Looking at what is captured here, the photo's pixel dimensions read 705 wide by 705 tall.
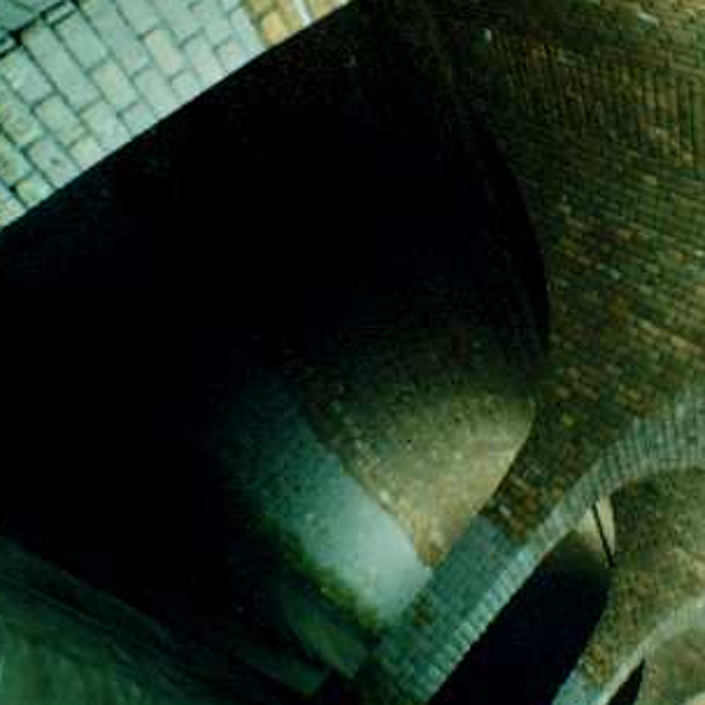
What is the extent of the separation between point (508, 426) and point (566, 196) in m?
7.34

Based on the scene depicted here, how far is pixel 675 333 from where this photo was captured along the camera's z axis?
18.4ft

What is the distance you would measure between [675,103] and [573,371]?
2508mm

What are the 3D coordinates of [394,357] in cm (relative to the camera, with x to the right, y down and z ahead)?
(72, 1, 1146)

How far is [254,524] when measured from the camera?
38.9 ft

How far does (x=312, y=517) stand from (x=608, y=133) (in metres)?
8.82

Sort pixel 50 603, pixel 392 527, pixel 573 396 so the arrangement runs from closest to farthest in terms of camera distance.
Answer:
pixel 50 603 → pixel 573 396 → pixel 392 527

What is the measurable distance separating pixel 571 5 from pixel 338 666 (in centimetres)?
1111

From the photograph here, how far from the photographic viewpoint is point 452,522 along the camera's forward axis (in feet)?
51.1

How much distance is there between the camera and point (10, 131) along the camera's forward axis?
7.40 ft

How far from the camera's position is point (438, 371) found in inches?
465

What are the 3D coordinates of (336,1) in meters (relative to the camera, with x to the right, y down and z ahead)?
(-0.05, -1.27, 2.59)

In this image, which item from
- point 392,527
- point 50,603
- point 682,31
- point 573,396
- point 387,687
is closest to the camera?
point 50,603

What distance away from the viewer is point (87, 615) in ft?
12.1

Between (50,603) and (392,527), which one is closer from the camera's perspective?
(50,603)

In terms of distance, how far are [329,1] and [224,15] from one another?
1.31 feet

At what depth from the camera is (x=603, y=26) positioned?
4434 mm

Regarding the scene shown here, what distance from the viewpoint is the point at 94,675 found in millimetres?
3217

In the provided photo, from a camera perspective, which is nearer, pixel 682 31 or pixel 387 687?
pixel 682 31

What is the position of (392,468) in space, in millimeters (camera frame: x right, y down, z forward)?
(814, 1928, 13376)

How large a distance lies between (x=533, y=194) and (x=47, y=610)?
15.6 feet

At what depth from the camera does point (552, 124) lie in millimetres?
5794
